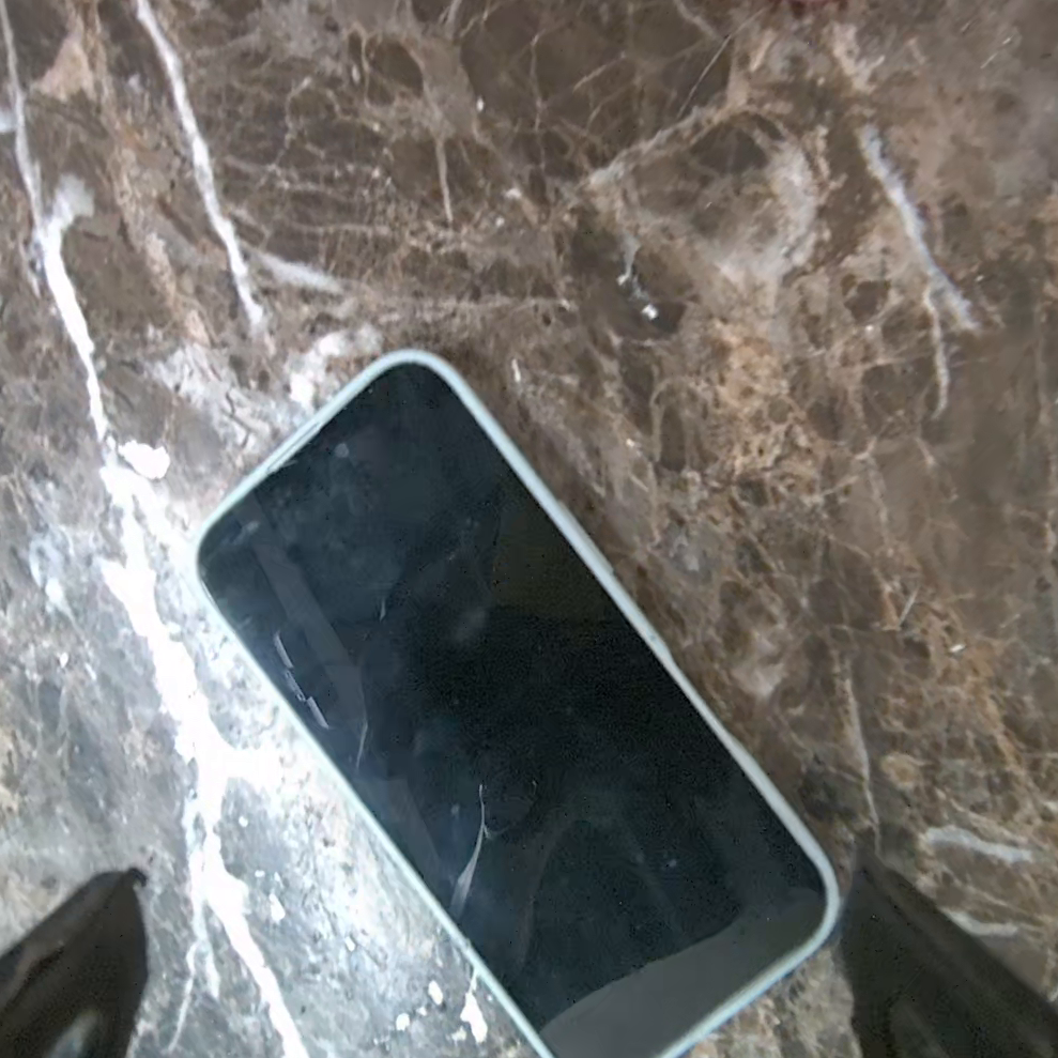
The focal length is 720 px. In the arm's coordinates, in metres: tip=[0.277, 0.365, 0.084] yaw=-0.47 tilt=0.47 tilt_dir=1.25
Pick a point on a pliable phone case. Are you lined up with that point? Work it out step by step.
Pliable phone case: at (717, 1017)
Spot straight below the gripper: (507, 742)
Error right in the image ≈ 0.045 m
Error up in the image ≈ -0.056 m
Image right, in the arm's axes = (cos(yaw), sin(yaw)) = (cos(-0.47), sin(-0.47)) = (0.892, -0.453)
Image up, in the arm's axes = (-sin(yaw), cos(yaw)) = (0.453, 0.892)
Move = error right × image right + error up × image up = 0.045 × (0.892, -0.453) + (-0.056) × (0.453, 0.892) = (0.015, -0.070) m
New position = tip + move = (0.277, 0.365) + (0.015, -0.070) = (0.292, 0.295) m
Length of the move = √(0.015² + (-0.070)²) = 0.072 m
Lined up (within 0.02 m)? 0.072 ≥ 0.02, so no
